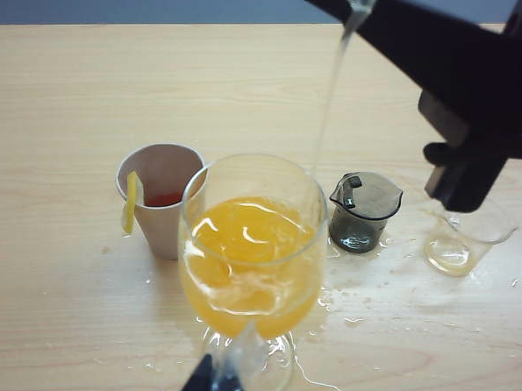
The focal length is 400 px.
(1) At what distance from the camera does the yellow slice appear?
Solution: about 30.4cm
(2) Relative to the TCP, is the cup at (164, 167) off to the right? True or false?
Solution: false
(3) gripper has to go left to reach the yellow slice? True or false?
Solution: true
(4) Along the gripper's forward direction, how far do the fingertips have left to the cup at (164, 167)?
Solution: about 27.4cm
